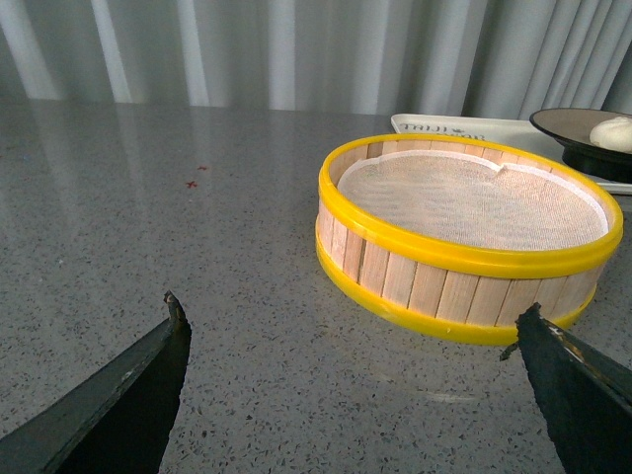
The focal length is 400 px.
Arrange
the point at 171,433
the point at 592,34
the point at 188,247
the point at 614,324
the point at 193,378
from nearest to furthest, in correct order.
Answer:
the point at 171,433
the point at 193,378
the point at 614,324
the point at 188,247
the point at 592,34

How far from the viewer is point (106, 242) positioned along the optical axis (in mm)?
320

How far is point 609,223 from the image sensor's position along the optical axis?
260 millimetres

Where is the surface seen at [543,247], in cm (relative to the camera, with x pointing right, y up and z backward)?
(16.4, -0.3, -28.1)

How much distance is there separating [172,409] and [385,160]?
0.328 metres

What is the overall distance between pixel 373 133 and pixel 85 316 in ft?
1.700

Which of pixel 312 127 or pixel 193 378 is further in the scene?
pixel 312 127

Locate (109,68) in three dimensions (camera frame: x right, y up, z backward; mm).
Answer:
(-352, 298, -666)

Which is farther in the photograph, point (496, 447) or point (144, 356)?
point (496, 447)

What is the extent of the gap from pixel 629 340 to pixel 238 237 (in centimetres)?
28.8

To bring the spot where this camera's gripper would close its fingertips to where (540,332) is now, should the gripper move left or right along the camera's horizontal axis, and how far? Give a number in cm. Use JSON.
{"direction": "right", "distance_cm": 4.3}

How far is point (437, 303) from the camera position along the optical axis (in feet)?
0.752

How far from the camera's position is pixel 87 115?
0.669 meters

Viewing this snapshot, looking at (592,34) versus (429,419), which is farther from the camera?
(592,34)

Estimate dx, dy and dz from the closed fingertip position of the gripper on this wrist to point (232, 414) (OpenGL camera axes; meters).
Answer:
(-0.049, -0.062, -0.090)

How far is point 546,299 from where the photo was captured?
0.743 ft

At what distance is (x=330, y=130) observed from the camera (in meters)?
0.650

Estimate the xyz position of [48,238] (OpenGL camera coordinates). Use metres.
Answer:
(-0.219, 0.004, -0.321)

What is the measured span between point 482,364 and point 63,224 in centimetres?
34.8

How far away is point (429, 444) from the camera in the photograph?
0.182m

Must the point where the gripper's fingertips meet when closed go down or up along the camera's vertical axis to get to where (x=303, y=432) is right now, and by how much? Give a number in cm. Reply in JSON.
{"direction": "down", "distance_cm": 6.8}

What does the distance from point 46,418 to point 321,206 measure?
234 mm

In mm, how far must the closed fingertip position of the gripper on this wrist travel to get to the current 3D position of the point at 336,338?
142

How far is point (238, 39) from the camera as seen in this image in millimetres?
665

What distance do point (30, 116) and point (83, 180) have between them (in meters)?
0.344

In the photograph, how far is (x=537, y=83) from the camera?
2.192 feet

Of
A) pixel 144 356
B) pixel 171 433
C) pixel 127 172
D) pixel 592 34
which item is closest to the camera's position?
pixel 144 356
